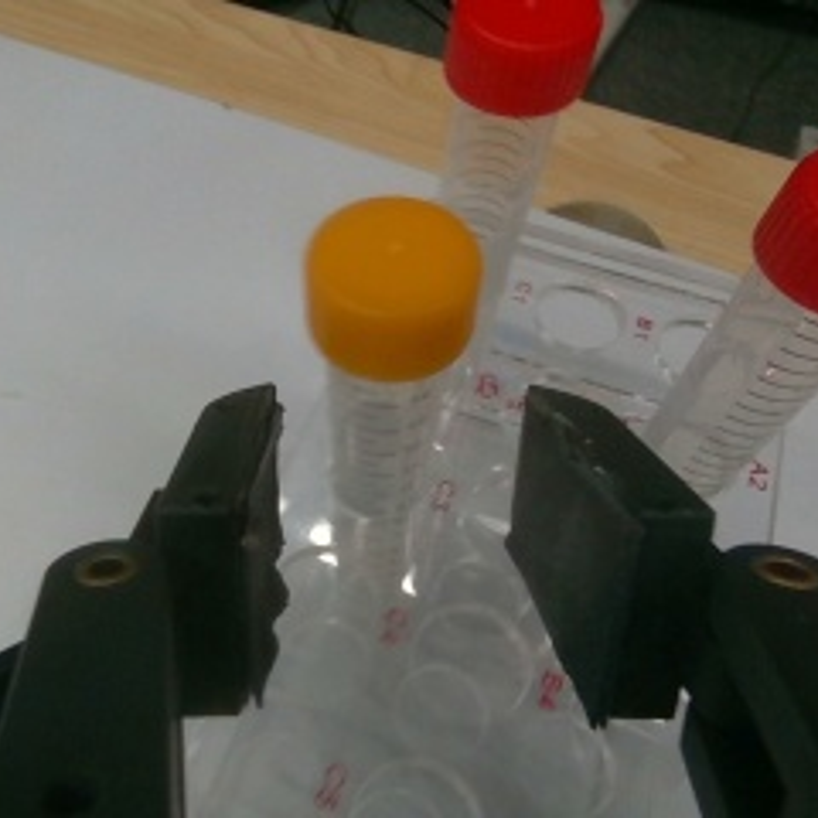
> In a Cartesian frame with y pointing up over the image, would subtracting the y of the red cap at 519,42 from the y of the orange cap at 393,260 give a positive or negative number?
negative
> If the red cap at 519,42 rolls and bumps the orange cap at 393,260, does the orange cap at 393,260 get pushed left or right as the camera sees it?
left
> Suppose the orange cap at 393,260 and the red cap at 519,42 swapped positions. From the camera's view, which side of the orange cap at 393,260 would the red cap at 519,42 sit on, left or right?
left
